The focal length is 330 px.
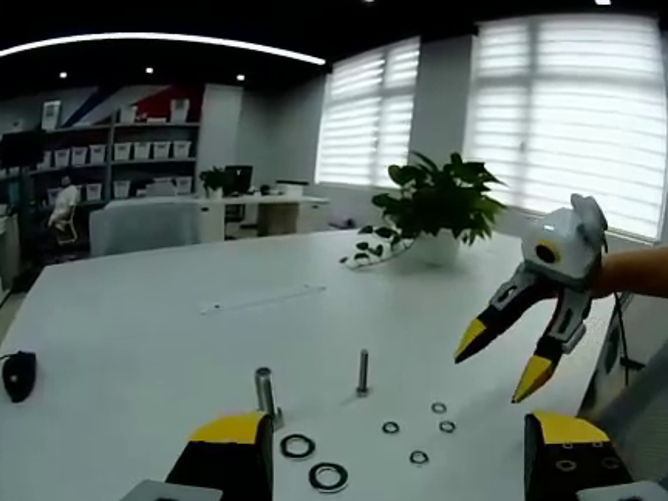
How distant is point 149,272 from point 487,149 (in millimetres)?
2470

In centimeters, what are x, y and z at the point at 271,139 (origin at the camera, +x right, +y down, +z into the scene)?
(-111.9, -189.6, 536.1)

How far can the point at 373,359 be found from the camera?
0.459 metres

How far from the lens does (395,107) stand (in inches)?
125.78

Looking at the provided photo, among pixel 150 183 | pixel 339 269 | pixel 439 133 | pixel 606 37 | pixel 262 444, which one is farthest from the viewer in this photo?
pixel 150 183

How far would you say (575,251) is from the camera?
232mm

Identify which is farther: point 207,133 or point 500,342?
point 207,133

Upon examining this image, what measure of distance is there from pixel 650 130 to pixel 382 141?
2.601m

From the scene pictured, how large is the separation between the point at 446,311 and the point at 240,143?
16.758 feet

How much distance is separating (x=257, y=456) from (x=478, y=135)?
9.169ft

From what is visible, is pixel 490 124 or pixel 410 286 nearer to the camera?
pixel 410 286

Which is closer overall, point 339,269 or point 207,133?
point 339,269

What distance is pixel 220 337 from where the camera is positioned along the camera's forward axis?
1.623 ft

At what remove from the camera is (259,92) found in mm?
5017

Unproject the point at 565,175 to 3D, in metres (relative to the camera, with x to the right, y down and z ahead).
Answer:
(1.585, -0.567, 1.832)

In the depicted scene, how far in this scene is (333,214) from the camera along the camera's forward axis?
3.964 metres

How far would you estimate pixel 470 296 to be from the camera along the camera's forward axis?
751 mm

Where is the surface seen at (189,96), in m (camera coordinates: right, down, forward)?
(-2.308, -2.364, 4.316)

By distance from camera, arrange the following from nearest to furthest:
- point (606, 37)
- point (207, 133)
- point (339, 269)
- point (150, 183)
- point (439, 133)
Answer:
point (339, 269) < point (606, 37) < point (439, 133) < point (150, 183) < point (207, 133)

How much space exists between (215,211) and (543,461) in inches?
111.75

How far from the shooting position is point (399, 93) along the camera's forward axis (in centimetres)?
314.0

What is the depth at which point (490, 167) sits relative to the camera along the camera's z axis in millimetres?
2327

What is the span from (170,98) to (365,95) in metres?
2.964
